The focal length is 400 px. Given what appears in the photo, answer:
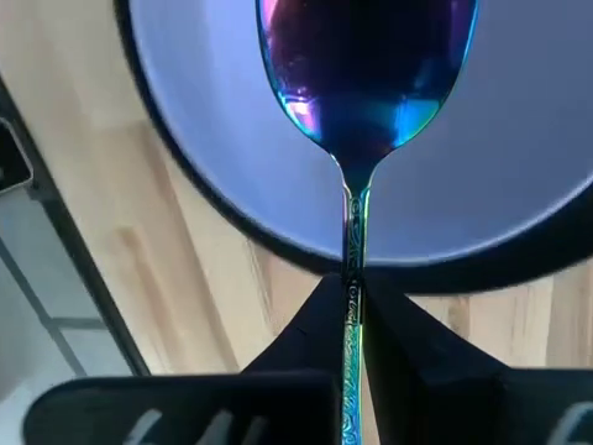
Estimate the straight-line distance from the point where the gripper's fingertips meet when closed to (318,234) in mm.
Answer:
41

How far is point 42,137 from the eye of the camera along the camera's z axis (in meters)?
0.269

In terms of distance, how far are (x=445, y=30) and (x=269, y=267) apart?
200 millimetres

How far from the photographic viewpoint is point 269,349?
66mm

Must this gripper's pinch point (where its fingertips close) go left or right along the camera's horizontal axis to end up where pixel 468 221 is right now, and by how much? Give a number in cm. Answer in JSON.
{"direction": "right", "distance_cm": 4.3}

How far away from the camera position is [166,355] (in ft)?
1.131

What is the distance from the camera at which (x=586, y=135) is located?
11.6 cm

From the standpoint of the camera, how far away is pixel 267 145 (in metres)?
0.151

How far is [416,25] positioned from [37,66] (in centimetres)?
24.5

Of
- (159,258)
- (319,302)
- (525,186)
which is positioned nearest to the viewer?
(319,302)

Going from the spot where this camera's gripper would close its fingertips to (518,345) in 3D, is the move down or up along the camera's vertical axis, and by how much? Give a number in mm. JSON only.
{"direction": "down", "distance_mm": 57}

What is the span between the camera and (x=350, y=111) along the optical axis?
0.314 feet

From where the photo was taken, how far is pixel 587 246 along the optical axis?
16.9cm

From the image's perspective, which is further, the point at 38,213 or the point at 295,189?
the point at 38,213

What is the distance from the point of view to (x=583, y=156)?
0.114m

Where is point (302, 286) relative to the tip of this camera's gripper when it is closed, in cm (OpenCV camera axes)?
(-1.2, 2.4, 15.8)

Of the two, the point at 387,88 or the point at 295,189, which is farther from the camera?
the point at 295,189

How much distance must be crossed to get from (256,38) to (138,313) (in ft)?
0.836

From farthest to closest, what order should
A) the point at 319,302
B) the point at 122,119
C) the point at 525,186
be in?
the point at 122,119
the point at 525,186
the point at 319,302

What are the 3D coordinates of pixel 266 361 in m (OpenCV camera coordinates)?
(-0.005, 0.022, 0.062)

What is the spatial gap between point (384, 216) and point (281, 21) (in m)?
0.078

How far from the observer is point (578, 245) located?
6.75 inches

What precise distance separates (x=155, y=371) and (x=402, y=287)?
0.257 meters

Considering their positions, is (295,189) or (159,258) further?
(159,258)

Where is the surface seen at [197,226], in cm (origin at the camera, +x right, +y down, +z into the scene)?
(-6.5, 0.3, 26.8)

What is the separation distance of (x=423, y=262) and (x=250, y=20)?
4.12 inches

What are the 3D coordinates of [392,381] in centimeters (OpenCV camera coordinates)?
(1.7, 2.8, 6.9)
